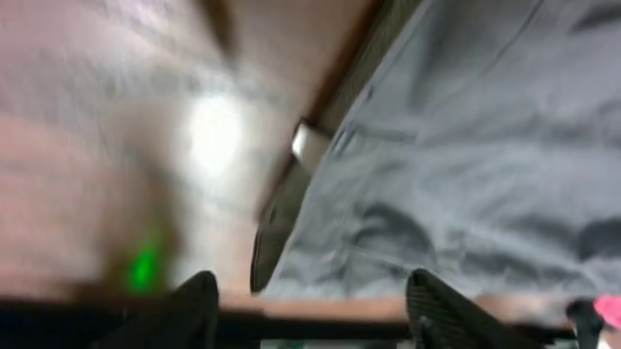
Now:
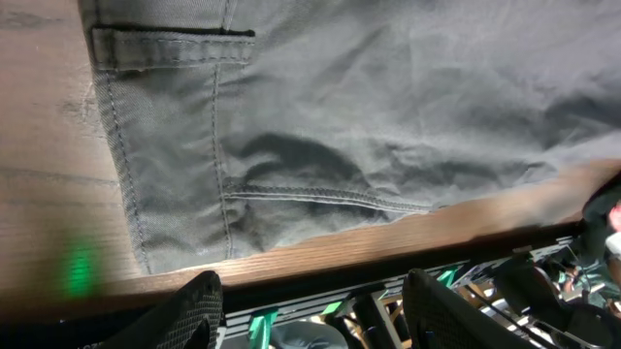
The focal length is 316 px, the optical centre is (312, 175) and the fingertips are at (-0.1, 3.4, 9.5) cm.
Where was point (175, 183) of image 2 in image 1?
[319, 231]
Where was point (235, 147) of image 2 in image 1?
[361, 210]
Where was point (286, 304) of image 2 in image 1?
[311, 342]
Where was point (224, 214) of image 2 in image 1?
[333, 261]
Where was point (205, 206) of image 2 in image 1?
[327, 252]
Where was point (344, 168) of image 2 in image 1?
[424, 241]
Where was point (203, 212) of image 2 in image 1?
[324, 257]
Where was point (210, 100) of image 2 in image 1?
[365, 174]
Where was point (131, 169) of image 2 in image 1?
[302, 217]
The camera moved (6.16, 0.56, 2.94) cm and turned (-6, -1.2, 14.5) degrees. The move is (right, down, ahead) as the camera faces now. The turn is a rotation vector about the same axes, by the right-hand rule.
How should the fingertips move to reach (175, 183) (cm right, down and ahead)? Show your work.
In image 1: (319, 231)
Lens distortion: small
With the camera's turn undone = (319, 231) rotated by (6, 1.2, -14.5) degrees = (335, 193)
Shift in x = 335 − 175 = 160 px
Pixels from centre = 335 − 312 = 23 px
Depth = (focal length × move right − pixels from centre × move ahead) / shift = (316 × 6.16 − 23 × 2.94) / 160 = (1946.56 − 67.62) / 160 = 1878.94 / 160 = 11.7 cm
Right of the camera = (x − centre x) × depth / focal length = (175 − 312) × 11.7 / 316 = -5.1 cm
Down from the camera = (y − centre y) × depth / focal length = (183 − 175) × 11.7 / 316 = 0.3 cm
From the fingertips = (right, down, depth) − fingertips = (-5.1, 0.3, 11.7) − (-0.1, 3.4, 9.5) = (-5.0, -3.1, 2.2) cm
Is that point where the fingertips would close? no
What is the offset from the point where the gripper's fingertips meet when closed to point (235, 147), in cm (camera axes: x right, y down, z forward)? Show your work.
In image 1: (361, 210)
Lens distortion: small
With the camera's turn undone = (361, 210) rotated by (6, 1.2, -14.5) degrees = (371, 163)
Shift in x = 371 − 235 = 136 px
Pixels from centre = 371 − 312 = 59 px
Depth = (focal length × move right − pixels from centre × move ahead) / shift = (316 × 6.16 − 59 × 2.94) / 136 = (1946.56 − 173.46) / 136 = 1773.1 / 136 = 13.0 cm
Right of the camera = (x − centre x) × depth / focal length = (235 − 312) × 13.0 / 316 = -3.2 cm
Down from the camera = (y − centre y) × depth / focal length = (147 − 175) × 13.0 / 316 = -1.2 cm
From the fingertips = (right, down, depth) − fingertips = (-3.2, -1.2, 13.0) − (-0.1, 3.4, 9.5) = (-3.1, -4.6, 3.5) cm
Is that point where the fingertips would close? no
